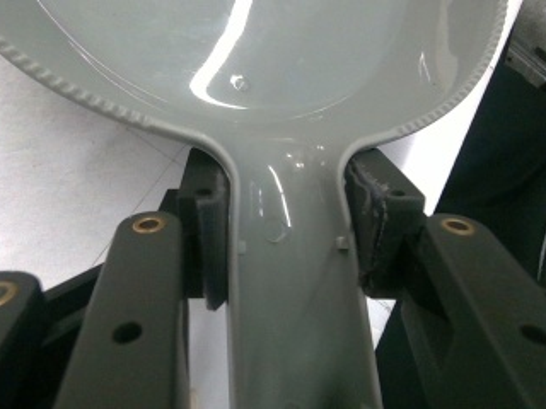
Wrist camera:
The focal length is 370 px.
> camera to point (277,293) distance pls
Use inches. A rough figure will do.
about 3 inches
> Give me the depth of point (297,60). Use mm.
about 130 millimetres
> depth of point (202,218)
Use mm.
about 80 millimetres
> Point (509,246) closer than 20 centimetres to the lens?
nope
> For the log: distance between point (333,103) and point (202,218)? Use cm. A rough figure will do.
about 7 centimetres
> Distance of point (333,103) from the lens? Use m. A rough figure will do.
about 0.13 metres
